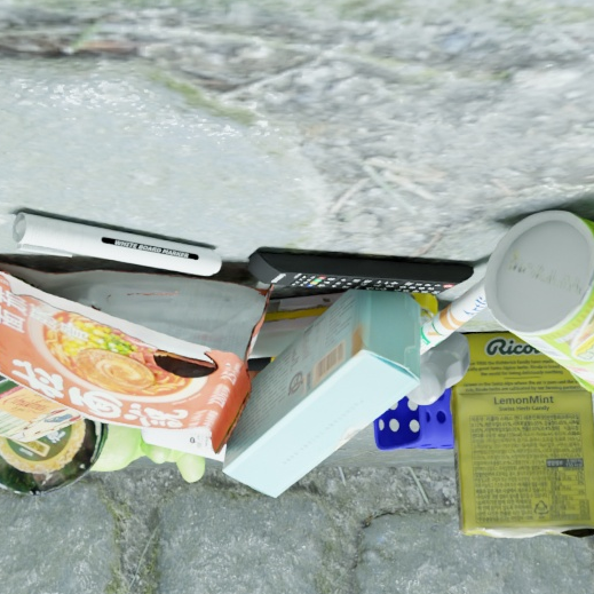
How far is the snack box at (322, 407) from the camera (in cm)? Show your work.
Edges: (231, 478), (418, 303)
Actual span across the line of sight ~ 18.0 cm
Apparent span = sqrt((418 - 231)**2 + (478 - 303)**2) = 256 px
Focal length ~ 1050 px
Depth = focal length * actual span / apparent span = 1050 * 18.0 / 256 = 73.8 cm
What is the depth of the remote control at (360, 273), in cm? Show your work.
Edges: (248, 269), (473, 273)
Actual span across the line of sight ~ 14.4 cm
Apparent span = sqrt((473 - 248)**2 + (273 - 269)**2) = 225 px
Depth = focal length * actual span / apparent span = 1050 * 14.4 / 225 = 67.2 cm
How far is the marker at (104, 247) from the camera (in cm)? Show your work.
Edges: (13, 229), (221, 260)
Actual span across the line of sight ~ 12.0 cm
Apparent span = sqrt((221 - 13)**2 + (260 - 229)**2) = 210 px
Depth = focal length * actual span / apparent span = 1050 * 12.0 / 210 = 60.0 cm
